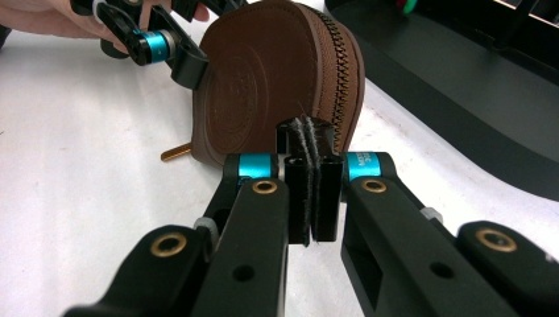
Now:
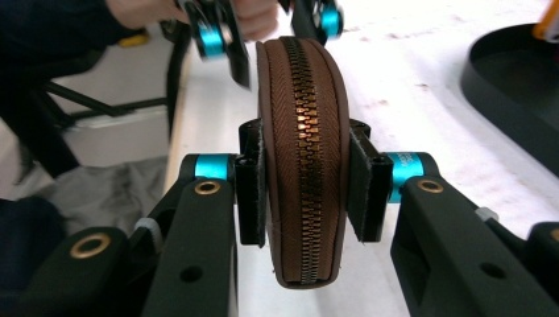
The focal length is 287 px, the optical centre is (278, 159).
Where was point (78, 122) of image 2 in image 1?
out of view
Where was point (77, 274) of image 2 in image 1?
on the gripper
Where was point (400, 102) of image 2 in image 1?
hidden
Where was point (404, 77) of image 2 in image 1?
hidden
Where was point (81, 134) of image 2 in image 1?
out of view
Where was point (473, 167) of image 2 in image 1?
hidden
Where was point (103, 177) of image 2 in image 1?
out of view
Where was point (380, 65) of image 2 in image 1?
hidden
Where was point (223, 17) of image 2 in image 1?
moved
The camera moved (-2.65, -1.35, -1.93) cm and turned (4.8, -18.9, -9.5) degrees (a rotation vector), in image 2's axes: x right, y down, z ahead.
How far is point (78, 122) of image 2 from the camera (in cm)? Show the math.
In image 1: out of view, so can't triangulate
Depth: about 151.9 cm
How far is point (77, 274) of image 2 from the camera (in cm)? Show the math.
In image 1: it moves with the camera, so can't triangulate
Depth: about 4.9 cm
